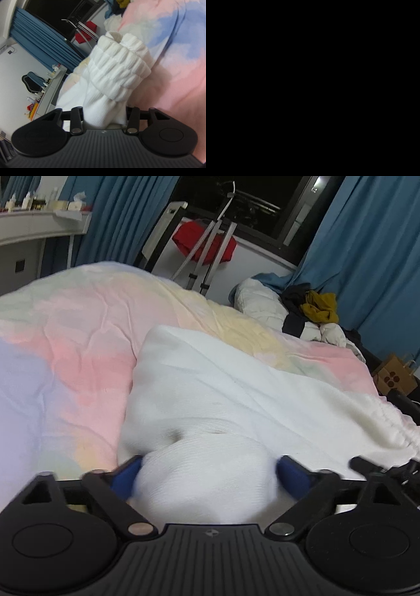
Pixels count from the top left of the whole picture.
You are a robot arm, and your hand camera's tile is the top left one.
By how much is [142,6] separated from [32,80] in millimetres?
1991

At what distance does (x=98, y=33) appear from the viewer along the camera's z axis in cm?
148.0

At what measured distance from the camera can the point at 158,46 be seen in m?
0.188

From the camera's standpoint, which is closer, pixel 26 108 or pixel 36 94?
pixel 26 108

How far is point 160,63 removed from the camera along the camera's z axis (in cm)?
16.6

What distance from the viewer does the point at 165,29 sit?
0.614ft

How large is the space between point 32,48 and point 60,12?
100.0 centimetres

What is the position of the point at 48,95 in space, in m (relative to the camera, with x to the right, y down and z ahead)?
(-0.873, 0.215, 1.292)

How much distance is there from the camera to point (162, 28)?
19.6cm

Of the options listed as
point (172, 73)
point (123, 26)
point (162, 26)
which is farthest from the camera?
point (123, 26)

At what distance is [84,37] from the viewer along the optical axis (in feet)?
4.146

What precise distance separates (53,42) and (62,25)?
378 mm

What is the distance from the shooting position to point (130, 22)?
14.56 inches

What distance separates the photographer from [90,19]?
1.320 m

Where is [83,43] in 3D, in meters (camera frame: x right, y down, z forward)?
(-0.379, -0.680, 1.599)

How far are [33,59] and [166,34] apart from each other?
2392 millimetres

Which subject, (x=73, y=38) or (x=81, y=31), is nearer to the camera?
(x=81, y=31)
